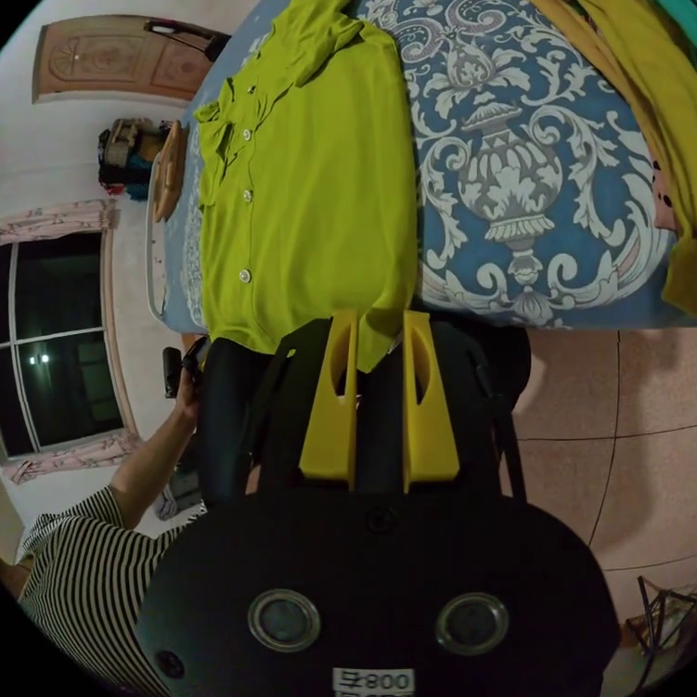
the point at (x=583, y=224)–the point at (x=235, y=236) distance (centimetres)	57.9
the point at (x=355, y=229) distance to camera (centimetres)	25.9
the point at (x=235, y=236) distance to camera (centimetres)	50.0
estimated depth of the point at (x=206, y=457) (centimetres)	50.8
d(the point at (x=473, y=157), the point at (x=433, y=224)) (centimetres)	7.0
